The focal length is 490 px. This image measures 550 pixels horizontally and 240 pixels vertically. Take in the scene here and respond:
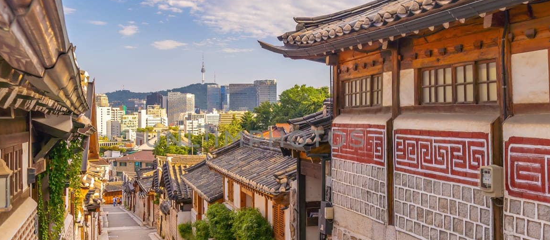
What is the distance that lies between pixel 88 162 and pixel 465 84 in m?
18.7

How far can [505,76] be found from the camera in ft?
18.5

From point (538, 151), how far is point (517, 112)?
55 cm

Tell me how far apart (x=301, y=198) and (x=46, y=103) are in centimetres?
828

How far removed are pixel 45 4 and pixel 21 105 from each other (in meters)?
2.30

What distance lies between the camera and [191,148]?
76.8 metres

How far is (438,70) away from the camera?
685 cm

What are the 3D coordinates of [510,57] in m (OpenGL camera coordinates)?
(2.63, 0.69, -5.60)

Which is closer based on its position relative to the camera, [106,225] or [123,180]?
[106,225]

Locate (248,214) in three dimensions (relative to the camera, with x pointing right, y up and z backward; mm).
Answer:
(-859, -3044, -15539)

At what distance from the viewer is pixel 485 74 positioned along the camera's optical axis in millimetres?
6079

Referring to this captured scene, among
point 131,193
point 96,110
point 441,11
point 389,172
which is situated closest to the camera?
point 441,11

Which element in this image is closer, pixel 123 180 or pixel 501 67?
pixel 501 67

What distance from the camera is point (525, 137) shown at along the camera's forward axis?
17.4 ft

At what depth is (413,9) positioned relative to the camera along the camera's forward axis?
5683 millimetres

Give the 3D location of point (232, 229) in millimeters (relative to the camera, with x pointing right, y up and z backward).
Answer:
(-1548, -3986, -17416)

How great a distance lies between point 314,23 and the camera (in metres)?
10.2

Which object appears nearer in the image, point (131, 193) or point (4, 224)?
point (4, 224)

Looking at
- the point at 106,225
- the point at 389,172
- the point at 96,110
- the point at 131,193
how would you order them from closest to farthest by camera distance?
the point at 389,172, the point at 96,110, the point at 106,225, the point at 131,193

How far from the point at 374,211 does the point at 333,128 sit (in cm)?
206

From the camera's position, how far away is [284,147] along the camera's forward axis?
37.1ft

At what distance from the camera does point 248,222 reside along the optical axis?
15.0 m

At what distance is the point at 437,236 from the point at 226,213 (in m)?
12.7
